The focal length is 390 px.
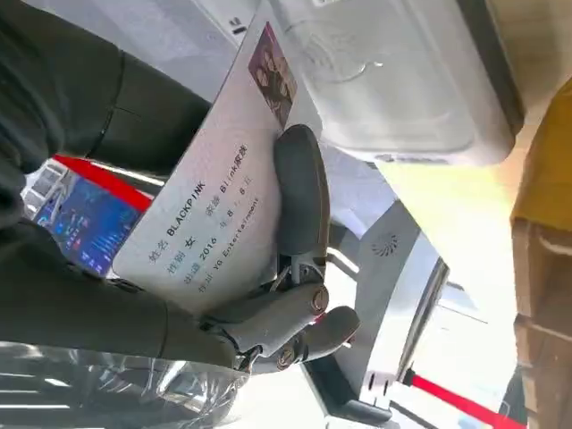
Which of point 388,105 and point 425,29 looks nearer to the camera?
point 425,29

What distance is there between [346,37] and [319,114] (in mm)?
48

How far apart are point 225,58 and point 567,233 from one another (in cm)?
186.6

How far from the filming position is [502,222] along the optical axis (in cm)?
23.9

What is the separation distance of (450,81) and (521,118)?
44 millimetres

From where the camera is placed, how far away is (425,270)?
130.8 cm

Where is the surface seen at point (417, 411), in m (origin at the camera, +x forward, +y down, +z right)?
(3.167, 1.641, 1.096)

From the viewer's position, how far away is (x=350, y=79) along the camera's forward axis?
0.133 meters

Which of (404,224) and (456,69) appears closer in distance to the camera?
(456,69)

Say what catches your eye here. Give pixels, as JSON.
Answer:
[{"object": "white printed card", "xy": [211, 201]}]

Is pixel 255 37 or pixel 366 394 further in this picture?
pixel 366 394

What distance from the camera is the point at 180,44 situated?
1.870m

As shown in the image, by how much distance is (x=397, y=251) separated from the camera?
48.61 inches

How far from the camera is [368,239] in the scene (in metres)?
1.317

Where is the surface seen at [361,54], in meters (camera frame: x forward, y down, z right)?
(0.120, -0.050, 0.024)

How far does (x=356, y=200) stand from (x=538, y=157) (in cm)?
247.7

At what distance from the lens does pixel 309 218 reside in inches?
4.96

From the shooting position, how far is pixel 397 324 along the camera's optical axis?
122.4cm
